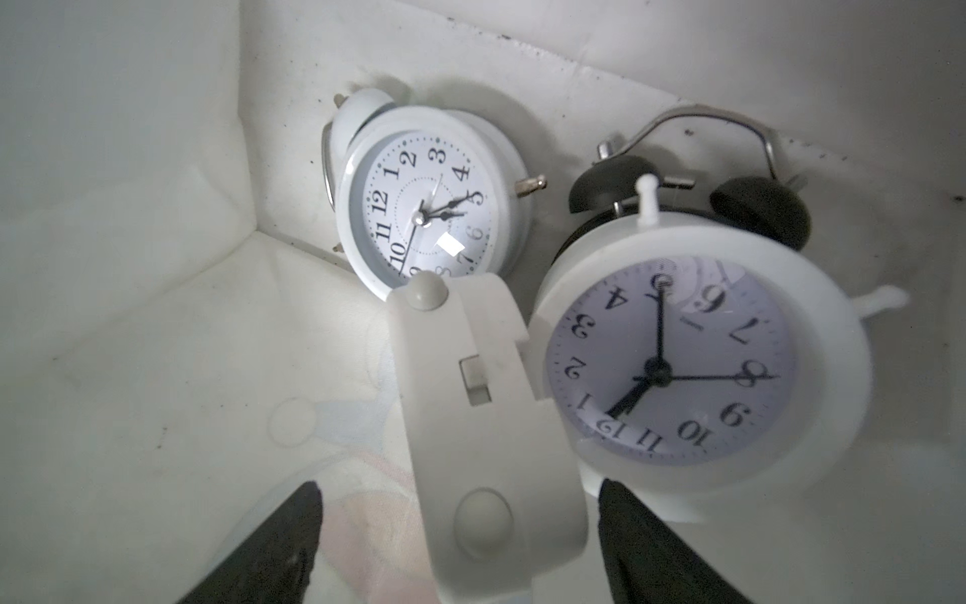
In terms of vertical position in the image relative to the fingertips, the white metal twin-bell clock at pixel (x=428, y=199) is further up.
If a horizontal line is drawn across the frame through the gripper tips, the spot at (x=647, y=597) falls below it.
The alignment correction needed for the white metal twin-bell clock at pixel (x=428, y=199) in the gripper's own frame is 0.019 metres left and 0.061 metres up.
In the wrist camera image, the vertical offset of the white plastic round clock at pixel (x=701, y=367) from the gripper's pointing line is 0.023 metres up.
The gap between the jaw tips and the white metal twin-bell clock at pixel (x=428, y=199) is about 0.102 metres.
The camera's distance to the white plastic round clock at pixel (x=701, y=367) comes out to 0.108 metres.
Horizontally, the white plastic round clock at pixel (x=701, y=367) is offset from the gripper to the right.
